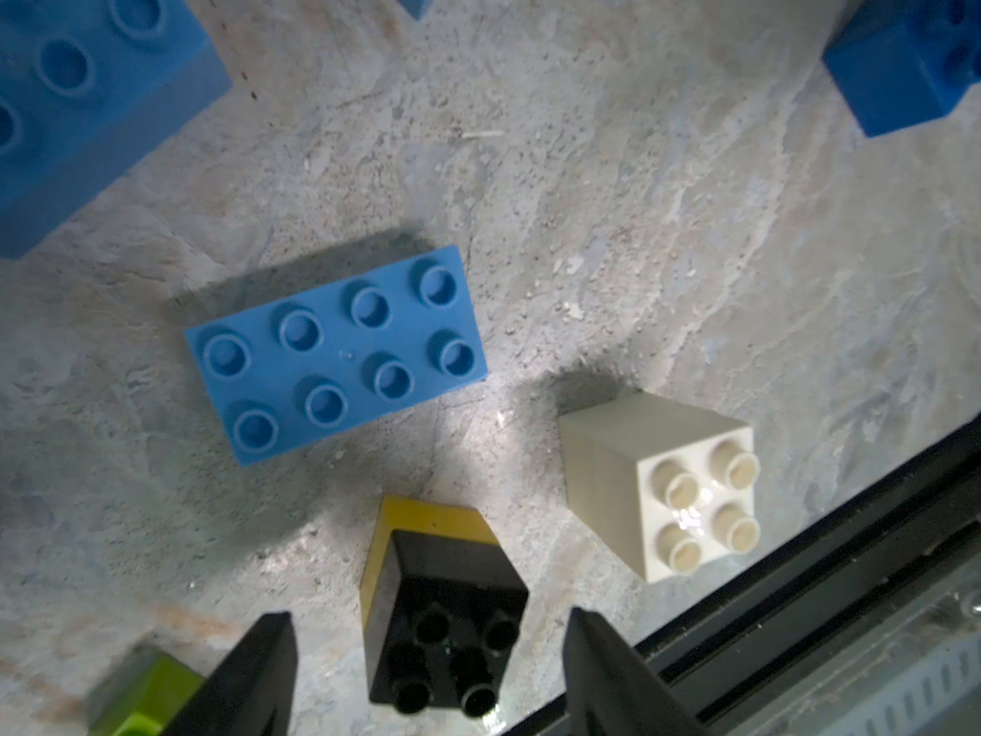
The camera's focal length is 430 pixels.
1. Based on this wrist cam shot, is the white brick seen at 664,476 left of where the TCP is now?
nope
2. Based on this wrist cam shot, is the long blue brick seen at 337,354 left of where the TCP is now?
yep
3. Along the tool's pointing axis, how far past the tip is the white brick seen at 664,476? Measure in cm. Round it.
2cm
4. Please report the distance between the lens and the long blue brick seen at 337,354. Measure in cm. Round it.
10cm
